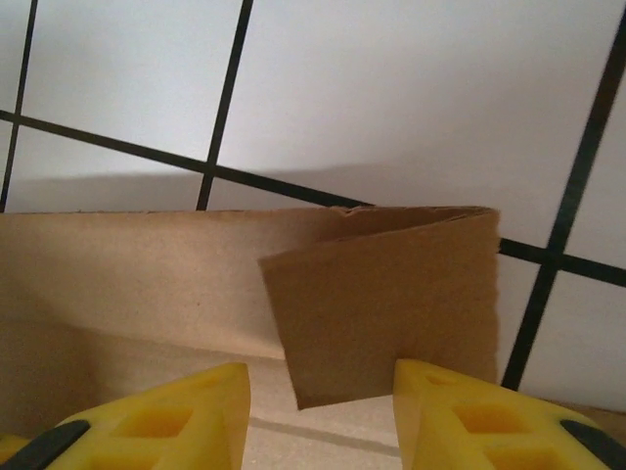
What's the 3D distance pixel (532, 424) to pixel (372, 173)?
Options: 1.9 inches | 2.7 inches | 3.8 inches | 1.3 inches

2.7 inches

What's the camera's distance to pixel (420, 440)?
Options: 2.8 inches | 10.1 inches | 5.3 inches | 1.5 inches

2.8 inches

What's the depth of pixel (245, 94) in this frame?
Options: 11.8 inches | 3.0 inches | 7.4 inches | 4.7 inches

4.7 inches

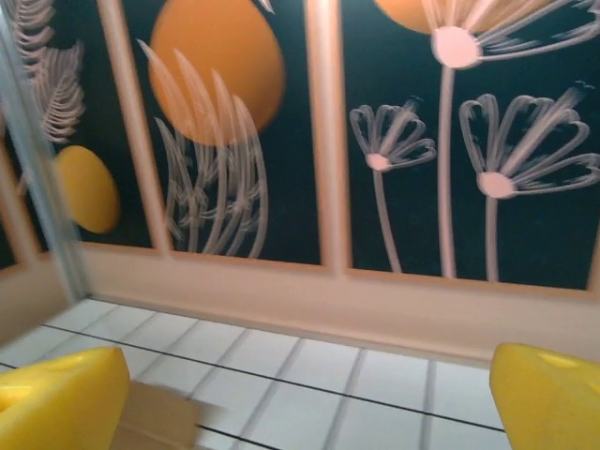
What's the 3D distance pixel (75, 414) to pixel (42, 61)?
Options: 31.7 inches | 17.6 inches

31.7 inches

What's the camera's distance to pixel (67, 436)?
Options: 2.8 inches | 1.5 inches

2.8 inches

What's the depth of pixel (42, 61) in this frame?
Options: 12.0 inches | 5.5 inches | 26.3 inches

26.3 inches

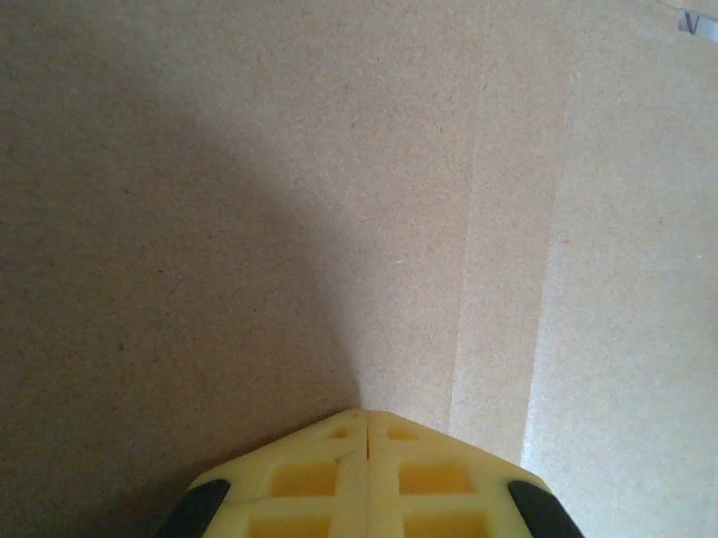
What's the 3D distance pixel (333, 386) to pixel (229, 455)?
Options: 4.3 inches | 0.4 inches | 0.9 inches | 2.0 inches

0.9 inches

What's the camera's distance to pixel (240, 348)?
Options: 2.0 inches | 3.0 inches | 4.5 inches

3.0 inches

What's the depth of pixel (333, 386) in this frame?
Options: 15.8 inches | 7.5 inches | 3.6 inches | 1.7 inches

3.6 inches

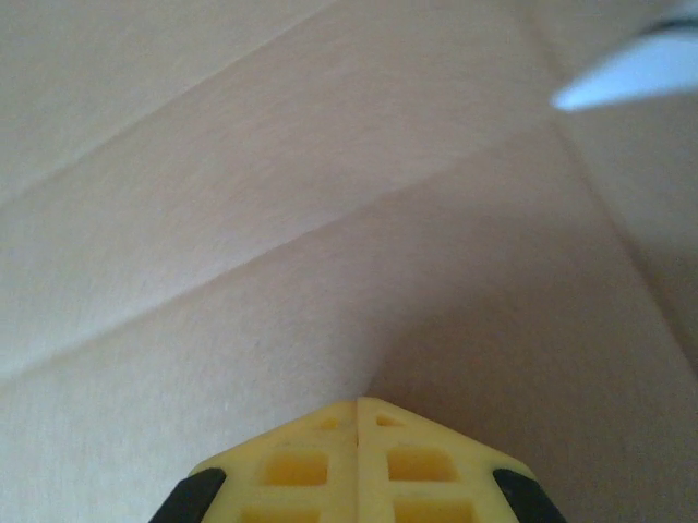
What's the 3D distance pixel (569, 447) to pixel (553, 133)?
Options: 2.6 inches | 5.1 inches | 10.1 inches

2.6 inches

What's the camera's distance to pixel (363, 121)?
Options: 1.2 inches | 7.6 inches | 4.1 inches | 2.2 inches

4.1 inches

What's the depth of pixel (283, 41) in this frame?
Options: 4.4 inches | 9.3 inches

4.4 inches

